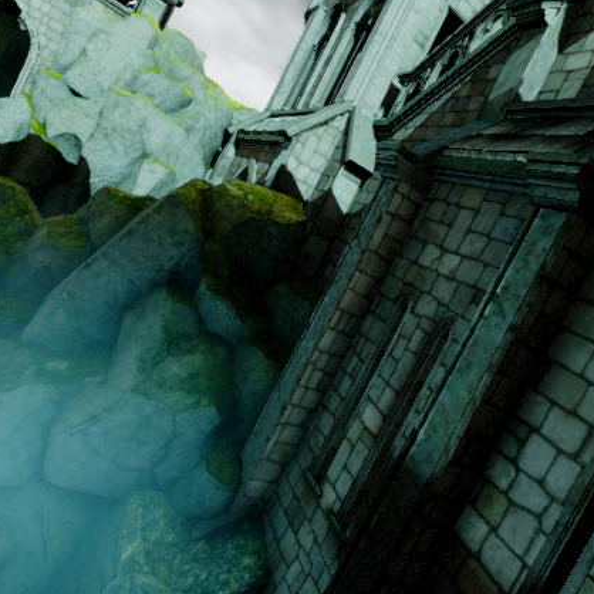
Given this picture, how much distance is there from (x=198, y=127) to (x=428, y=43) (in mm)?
8663

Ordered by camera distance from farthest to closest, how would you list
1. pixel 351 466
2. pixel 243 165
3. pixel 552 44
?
pixel 243 165 > pixel 552 44 > pixel 351 466

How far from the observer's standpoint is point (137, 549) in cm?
694

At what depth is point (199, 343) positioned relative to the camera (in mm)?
8010

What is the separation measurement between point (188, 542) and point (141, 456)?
1.45 meters

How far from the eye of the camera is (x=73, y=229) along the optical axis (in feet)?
32.6

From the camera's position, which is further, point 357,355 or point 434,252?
point 357,355

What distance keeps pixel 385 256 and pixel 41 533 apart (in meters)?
6.54

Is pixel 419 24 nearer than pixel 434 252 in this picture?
No

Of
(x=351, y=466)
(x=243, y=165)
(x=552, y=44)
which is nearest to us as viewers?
(x=351, y=466)

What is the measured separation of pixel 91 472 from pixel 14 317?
132 inches

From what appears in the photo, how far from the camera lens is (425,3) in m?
10.7

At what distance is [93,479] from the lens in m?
7.44

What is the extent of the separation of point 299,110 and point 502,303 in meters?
11.9

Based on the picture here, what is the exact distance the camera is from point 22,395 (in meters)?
7.38

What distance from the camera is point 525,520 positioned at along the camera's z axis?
13.0 feet

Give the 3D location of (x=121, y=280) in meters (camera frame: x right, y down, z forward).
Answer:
(-2.97, -0.32, 8.39)

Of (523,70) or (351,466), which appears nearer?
(351,466)

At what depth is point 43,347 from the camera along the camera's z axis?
322 inches

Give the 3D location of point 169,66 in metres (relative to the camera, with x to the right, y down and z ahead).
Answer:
(-4.49, -8.44, 16.94)

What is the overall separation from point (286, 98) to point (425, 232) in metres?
12.1

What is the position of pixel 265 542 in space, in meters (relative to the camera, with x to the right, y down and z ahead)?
(-0.43, 3.74, 7.29)

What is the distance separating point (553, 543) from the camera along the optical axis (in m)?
3.67
